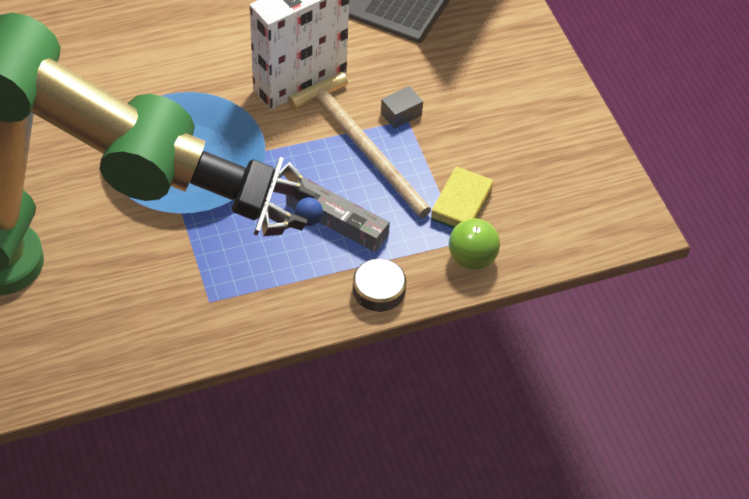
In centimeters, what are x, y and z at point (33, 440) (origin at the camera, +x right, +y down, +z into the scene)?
(-70.2, 39.3, 312.6)

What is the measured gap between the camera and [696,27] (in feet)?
12.871

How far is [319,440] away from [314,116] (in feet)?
2.628

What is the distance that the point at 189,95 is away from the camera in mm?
2643

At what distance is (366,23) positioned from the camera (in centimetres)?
279.4

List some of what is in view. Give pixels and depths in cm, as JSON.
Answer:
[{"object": "sponge", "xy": [461, 198], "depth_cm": 252.2}, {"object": "can", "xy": [379, 284], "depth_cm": 240.0}]

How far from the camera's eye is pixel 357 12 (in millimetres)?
2797

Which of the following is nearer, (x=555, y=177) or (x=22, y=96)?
(x=22, y=96)

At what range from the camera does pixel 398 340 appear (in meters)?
3.307

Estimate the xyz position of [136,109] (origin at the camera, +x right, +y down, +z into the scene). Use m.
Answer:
(-0.325, -0.191, 2.073)

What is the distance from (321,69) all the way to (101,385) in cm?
71.1

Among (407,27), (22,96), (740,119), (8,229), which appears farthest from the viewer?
(740,119)

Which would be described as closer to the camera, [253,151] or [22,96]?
[22,96]

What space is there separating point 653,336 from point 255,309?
123.4 cm

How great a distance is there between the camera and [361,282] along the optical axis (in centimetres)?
240.2

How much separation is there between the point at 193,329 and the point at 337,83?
558mm

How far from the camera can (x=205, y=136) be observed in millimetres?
2614

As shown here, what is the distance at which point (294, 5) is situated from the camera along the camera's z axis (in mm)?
2521
